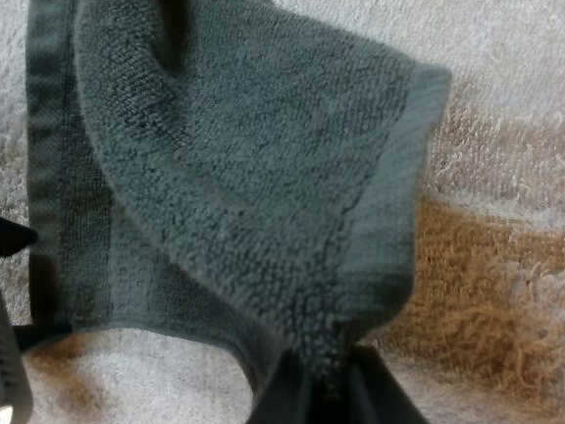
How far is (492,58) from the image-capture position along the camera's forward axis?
239mm

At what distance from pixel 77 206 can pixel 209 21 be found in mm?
80

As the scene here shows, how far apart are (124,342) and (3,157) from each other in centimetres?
12.4

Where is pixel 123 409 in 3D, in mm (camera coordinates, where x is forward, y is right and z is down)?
(271, -72, 89)

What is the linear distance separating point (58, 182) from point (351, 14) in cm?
13.8

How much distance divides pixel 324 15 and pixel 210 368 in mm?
151

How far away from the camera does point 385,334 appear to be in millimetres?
244

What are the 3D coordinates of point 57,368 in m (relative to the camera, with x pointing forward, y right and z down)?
(0.281, -0.105, 0.073)

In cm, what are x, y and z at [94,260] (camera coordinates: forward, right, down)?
(21.1, -6.6, 1.7)

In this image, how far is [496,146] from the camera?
236mm

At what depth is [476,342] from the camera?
234 millimetres

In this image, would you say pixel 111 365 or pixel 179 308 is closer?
pixel 179 308

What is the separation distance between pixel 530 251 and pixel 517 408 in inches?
2.37

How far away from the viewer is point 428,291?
24.0cm

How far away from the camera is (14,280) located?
0.221 metres

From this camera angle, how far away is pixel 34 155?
8.96 inches

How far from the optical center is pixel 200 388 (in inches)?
10.33

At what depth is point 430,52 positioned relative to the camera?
0.246 m

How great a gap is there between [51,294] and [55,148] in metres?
0.053
